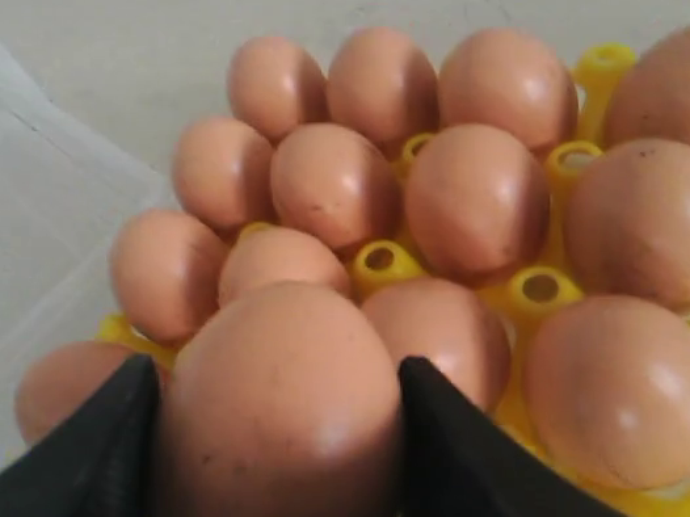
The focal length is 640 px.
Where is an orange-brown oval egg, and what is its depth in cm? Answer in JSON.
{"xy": [168, 257], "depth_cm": 21.4}
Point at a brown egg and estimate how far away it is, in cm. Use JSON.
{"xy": [276, 473], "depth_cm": 8.8}
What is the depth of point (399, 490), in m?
0.101
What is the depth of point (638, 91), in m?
0.198
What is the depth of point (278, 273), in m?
0.187
